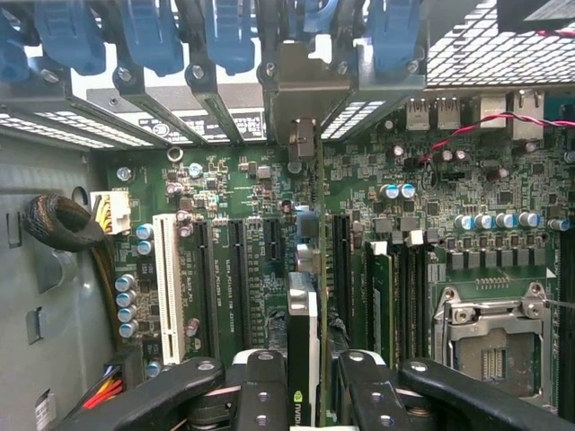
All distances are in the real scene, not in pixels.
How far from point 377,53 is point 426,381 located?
87mm

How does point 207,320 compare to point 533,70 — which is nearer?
point 533,70

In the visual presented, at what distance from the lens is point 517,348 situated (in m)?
0.221

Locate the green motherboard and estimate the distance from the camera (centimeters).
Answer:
(243,206), 21.1 centimeters

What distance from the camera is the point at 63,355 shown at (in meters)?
0.169

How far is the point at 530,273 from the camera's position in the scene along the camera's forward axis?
0.220 meters

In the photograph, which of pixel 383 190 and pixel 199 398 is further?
pixel 383 190

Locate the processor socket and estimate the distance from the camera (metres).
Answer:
(490, 337), 0.219 metres

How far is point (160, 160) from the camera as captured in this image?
0.678 feet

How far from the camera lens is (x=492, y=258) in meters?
0.215

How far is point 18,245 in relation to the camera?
0.144 m

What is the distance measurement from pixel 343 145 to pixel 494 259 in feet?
0.381

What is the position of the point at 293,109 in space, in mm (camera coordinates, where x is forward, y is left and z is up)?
(122, -2, 38)

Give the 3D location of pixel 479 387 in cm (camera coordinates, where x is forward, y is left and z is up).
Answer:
(8.8, -4.8, -4.2)

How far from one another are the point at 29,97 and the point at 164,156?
108mm

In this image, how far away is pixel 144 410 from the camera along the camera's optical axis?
0.078m

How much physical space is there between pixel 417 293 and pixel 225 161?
141 millimetres

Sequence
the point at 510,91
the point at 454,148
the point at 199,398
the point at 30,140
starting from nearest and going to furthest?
1. the point at 199,398
2. the point at 30,140
3. the point at 510,91
4. the point at 454,148

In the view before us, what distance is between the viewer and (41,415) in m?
0.153

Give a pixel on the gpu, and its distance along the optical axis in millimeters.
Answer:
(304, 346), 123 millimeters
